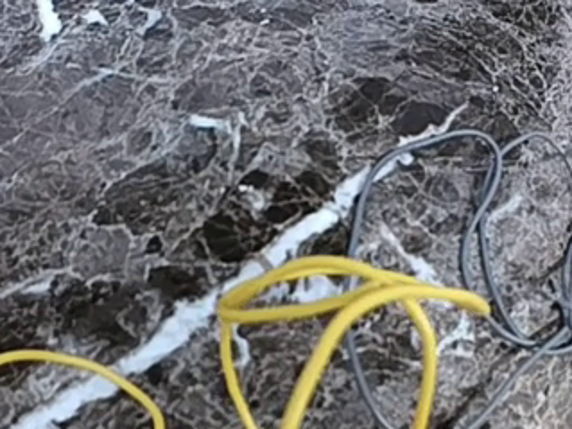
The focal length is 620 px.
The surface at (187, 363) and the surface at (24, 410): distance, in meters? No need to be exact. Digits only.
0.04

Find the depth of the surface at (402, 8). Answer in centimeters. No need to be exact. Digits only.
21

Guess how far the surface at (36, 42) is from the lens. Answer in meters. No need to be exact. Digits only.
0.16

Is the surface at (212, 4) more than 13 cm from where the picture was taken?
Yes

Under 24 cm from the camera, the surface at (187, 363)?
Yes

